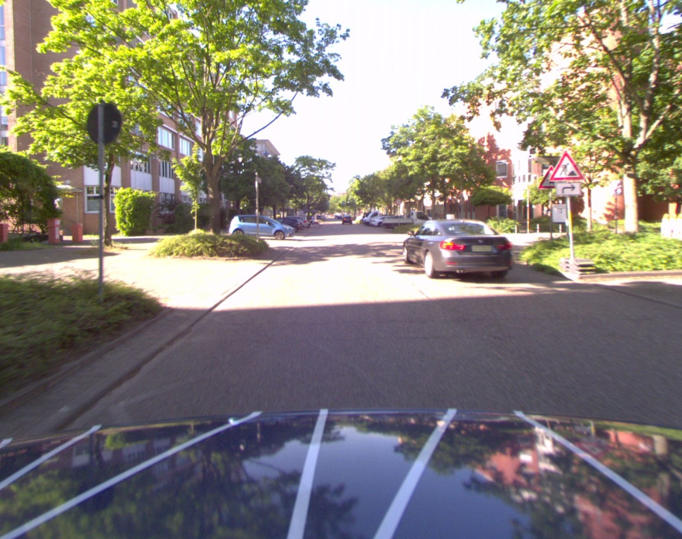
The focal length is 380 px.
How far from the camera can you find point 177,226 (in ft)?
100

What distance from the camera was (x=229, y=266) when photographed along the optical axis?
40.8 ft

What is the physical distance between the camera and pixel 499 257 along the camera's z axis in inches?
296

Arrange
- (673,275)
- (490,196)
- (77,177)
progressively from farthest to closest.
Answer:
(490,196)
(77,177)
(673,275)

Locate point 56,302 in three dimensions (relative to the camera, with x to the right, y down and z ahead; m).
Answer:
(-3.90, 0.44, 5.12)

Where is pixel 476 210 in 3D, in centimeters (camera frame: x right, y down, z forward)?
(1672, -743, 4711)

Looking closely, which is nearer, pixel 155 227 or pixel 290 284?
pixel 290 284

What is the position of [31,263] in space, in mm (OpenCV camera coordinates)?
(-9921, -214, 11764)

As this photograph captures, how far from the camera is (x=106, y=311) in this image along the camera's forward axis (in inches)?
210

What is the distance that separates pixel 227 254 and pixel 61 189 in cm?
1726

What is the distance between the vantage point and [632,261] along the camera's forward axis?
9529 mm

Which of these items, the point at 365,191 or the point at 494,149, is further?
the point at 365,191

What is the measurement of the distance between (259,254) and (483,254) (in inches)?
357

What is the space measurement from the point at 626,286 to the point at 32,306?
10.8 m

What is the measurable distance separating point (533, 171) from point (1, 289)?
4420 cm

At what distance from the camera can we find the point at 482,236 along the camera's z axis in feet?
30.1

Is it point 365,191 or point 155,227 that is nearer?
point 155,227

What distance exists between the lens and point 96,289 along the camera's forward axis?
547 cm

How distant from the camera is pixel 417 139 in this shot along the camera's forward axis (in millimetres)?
28006

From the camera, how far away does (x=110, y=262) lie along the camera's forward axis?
39.0ft

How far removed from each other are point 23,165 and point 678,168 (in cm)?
4370

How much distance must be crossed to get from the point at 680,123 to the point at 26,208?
33.6 meters

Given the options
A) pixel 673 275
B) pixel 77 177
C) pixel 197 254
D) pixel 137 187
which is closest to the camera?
pixel 673 275
